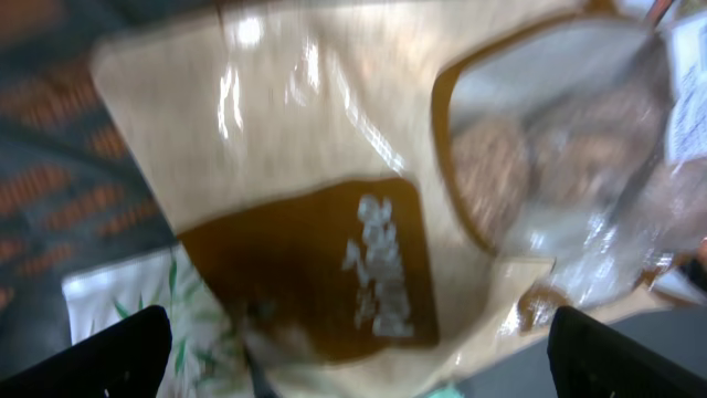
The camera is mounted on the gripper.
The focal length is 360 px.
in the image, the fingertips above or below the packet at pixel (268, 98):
below
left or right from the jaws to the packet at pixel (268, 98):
left
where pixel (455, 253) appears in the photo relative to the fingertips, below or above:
above
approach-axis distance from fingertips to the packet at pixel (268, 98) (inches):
0.8
